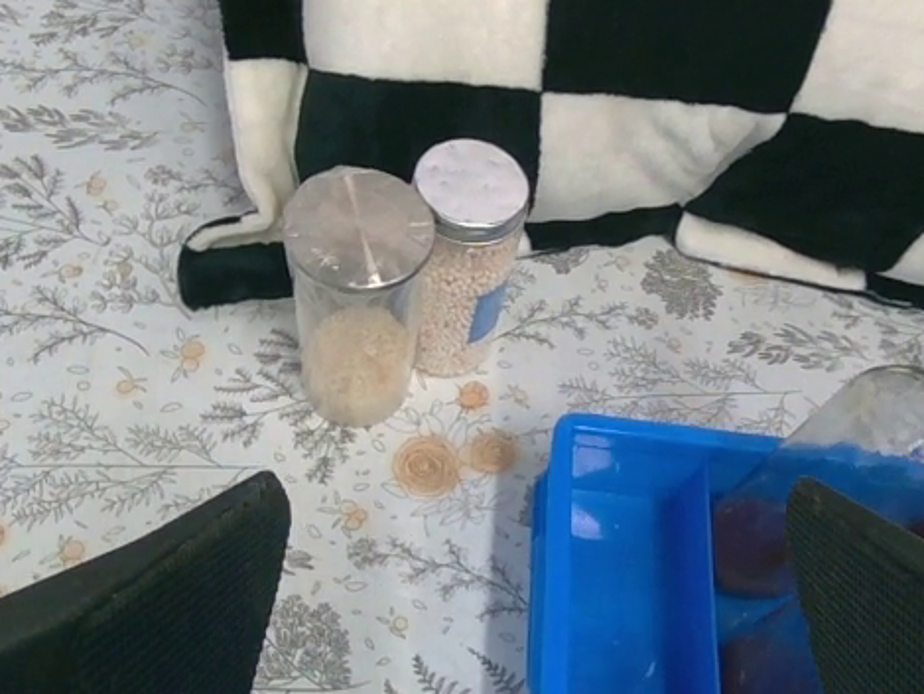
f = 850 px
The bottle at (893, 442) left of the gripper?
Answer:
No.
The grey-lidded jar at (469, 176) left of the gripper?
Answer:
Yes.
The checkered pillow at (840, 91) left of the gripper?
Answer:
No.
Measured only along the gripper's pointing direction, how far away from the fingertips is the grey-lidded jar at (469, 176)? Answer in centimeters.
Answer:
27 centimeters along the approach axis.
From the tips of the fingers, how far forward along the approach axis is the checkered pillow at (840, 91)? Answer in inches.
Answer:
I'd say 14 inches.
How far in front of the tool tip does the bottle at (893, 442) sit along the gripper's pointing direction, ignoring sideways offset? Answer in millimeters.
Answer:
Roughly 121 millimeters.
